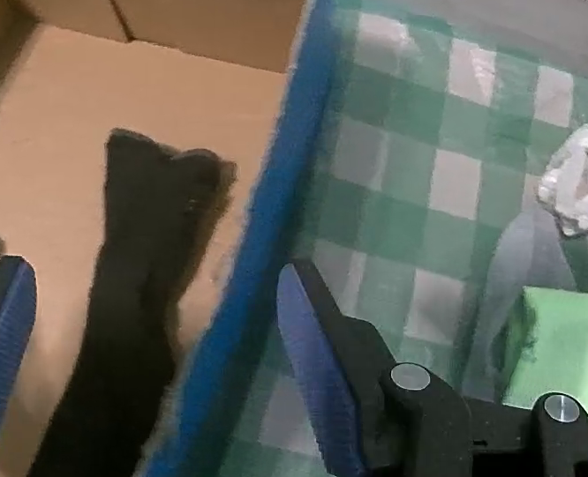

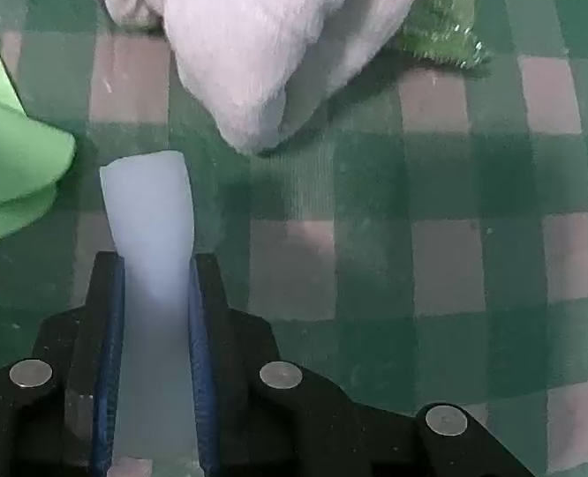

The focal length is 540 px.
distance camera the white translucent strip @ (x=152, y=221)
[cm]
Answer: 11.7 cm.
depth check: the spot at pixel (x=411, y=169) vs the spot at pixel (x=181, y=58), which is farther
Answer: The spot at pixel (x=411, y=169).
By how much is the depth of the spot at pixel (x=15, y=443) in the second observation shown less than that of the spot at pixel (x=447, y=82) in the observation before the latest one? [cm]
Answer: 24.5 cm.
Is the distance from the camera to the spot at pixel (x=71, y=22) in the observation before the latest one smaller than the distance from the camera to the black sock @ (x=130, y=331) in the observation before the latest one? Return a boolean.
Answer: False
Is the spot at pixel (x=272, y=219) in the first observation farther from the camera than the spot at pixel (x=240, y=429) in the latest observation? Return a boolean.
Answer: True
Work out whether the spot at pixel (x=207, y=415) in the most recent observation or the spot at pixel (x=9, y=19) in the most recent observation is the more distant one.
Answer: The spot at pixel (x=9, y=19) in the most recent observation.
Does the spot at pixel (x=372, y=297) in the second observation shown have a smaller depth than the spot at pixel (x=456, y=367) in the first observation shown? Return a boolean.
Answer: True
